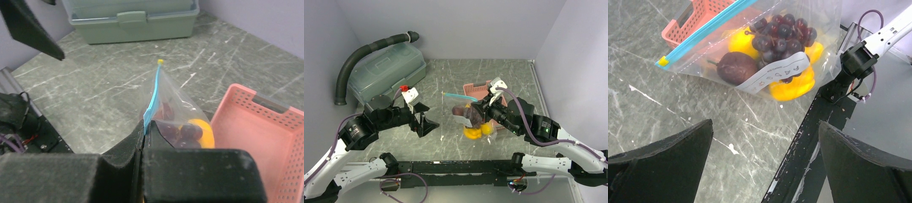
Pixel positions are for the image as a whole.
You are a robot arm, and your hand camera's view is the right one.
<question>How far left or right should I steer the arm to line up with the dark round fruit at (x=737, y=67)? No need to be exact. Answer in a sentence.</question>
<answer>The side-to-side move that centers the gripper on the dark round fruit at (x=737, y=67) is 50 millimetres left.</answer>
